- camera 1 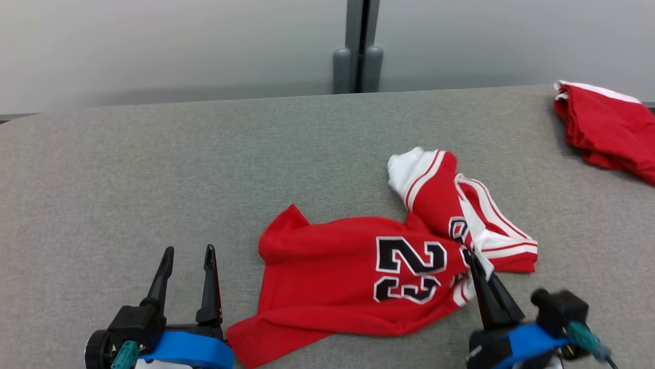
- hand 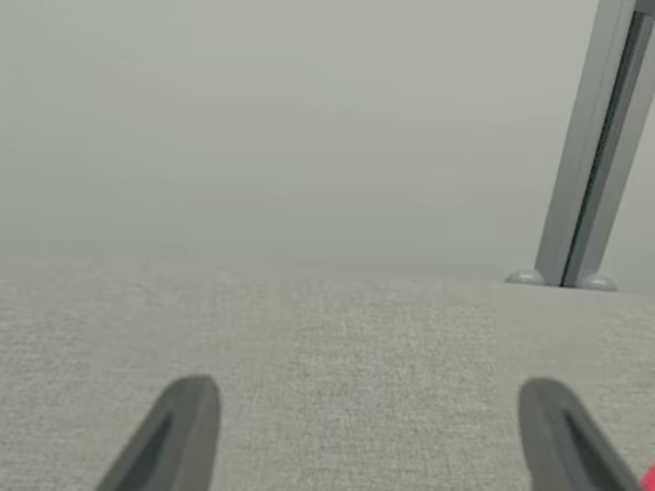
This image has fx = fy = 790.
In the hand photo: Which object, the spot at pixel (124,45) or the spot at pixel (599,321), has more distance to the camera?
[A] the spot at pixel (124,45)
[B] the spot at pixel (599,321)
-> A
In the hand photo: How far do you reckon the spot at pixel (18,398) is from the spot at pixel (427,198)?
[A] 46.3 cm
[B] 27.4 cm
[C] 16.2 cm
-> A
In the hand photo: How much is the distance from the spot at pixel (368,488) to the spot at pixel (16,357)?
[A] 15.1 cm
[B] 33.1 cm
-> A
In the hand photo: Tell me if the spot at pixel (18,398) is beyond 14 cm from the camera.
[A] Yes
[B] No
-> A
